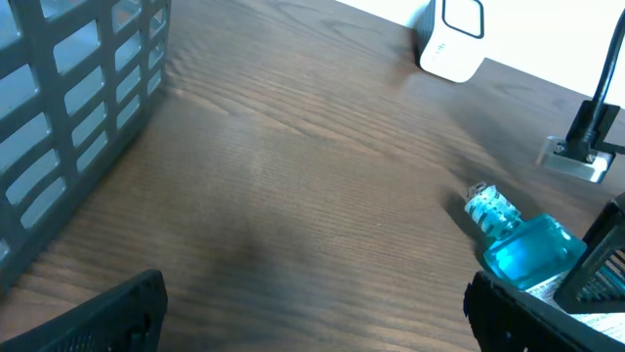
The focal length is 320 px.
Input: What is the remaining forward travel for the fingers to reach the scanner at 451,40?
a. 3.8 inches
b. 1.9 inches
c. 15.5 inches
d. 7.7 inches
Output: c
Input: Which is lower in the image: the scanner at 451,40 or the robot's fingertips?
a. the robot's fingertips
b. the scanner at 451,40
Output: a
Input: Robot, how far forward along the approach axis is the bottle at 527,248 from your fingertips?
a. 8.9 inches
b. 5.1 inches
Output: b
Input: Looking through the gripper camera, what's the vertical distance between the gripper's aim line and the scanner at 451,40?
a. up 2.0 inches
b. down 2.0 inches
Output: a
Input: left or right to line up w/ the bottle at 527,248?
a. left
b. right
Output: b
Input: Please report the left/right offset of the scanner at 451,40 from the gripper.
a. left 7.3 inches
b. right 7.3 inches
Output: b
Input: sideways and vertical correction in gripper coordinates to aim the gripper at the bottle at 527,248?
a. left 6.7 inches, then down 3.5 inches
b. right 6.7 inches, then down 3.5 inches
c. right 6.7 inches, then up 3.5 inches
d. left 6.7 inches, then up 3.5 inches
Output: b
